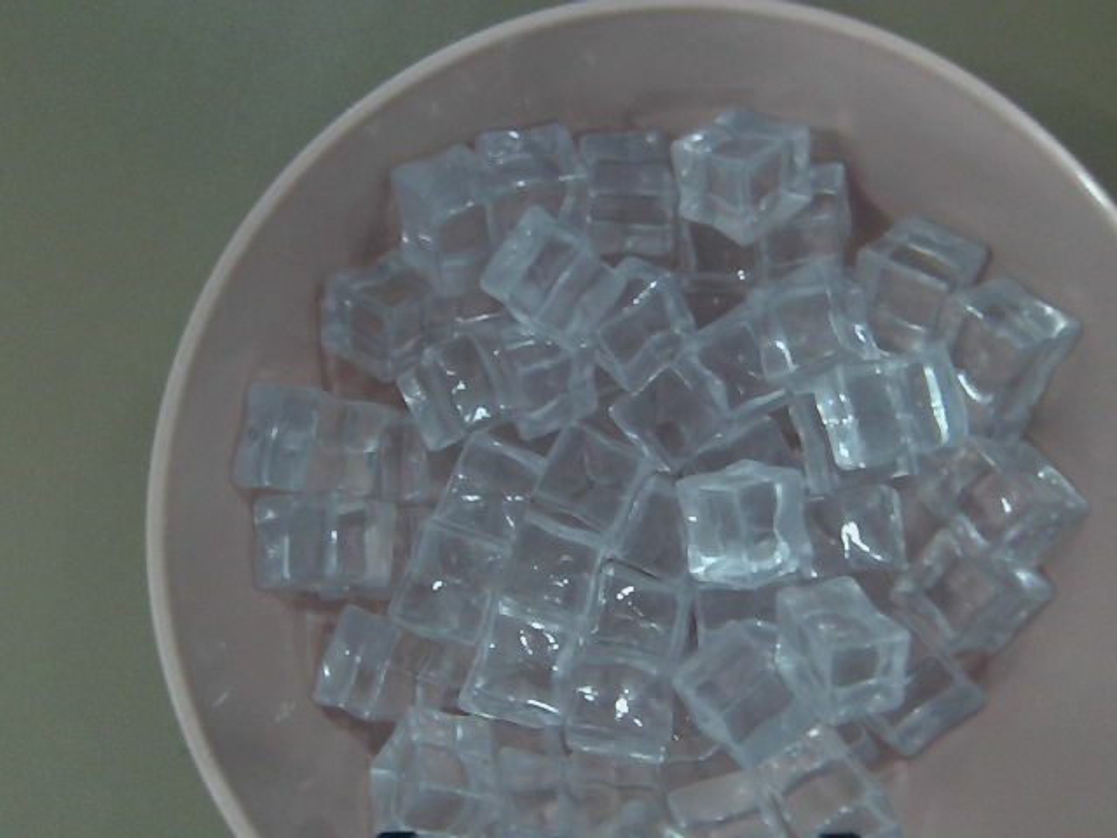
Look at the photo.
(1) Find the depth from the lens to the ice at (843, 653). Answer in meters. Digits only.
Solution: 0.18
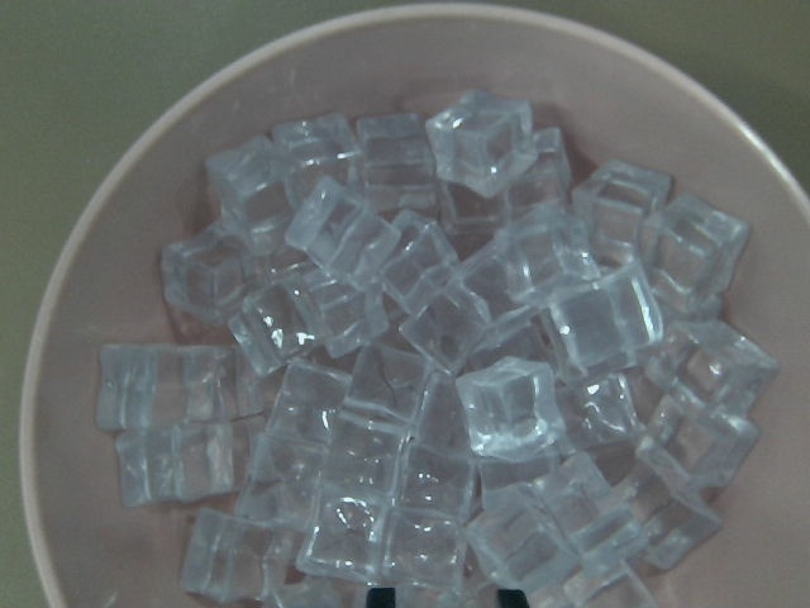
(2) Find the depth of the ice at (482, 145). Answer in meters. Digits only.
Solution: 0.17
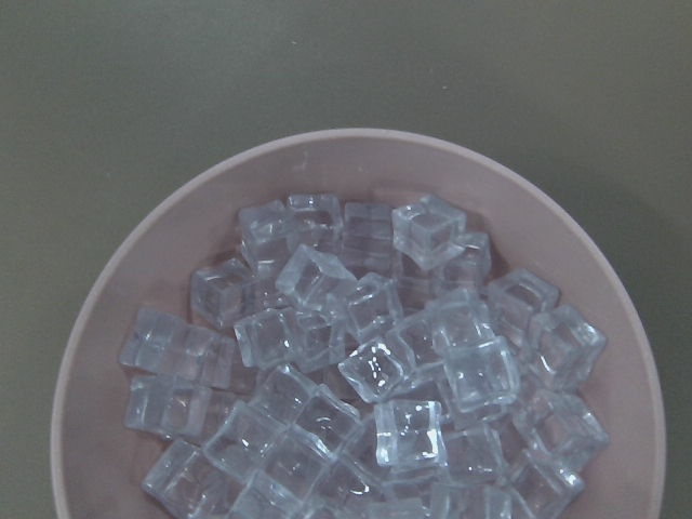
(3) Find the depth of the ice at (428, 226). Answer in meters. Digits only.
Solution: 0.20
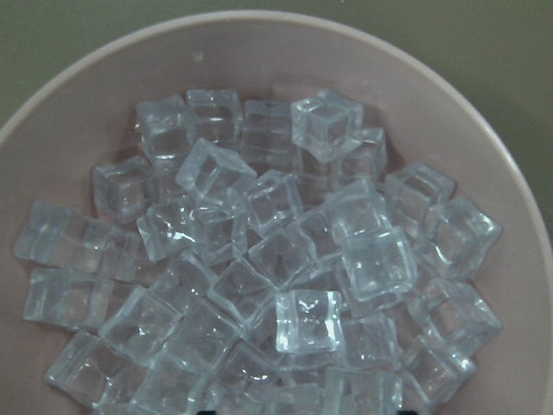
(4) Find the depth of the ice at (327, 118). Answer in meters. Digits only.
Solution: 0.16
